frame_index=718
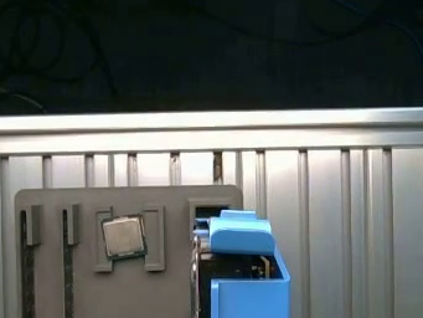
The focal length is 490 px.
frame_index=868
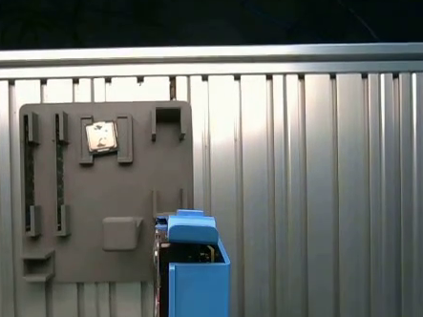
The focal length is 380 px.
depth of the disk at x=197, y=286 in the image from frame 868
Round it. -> Somewhere near 12cm.
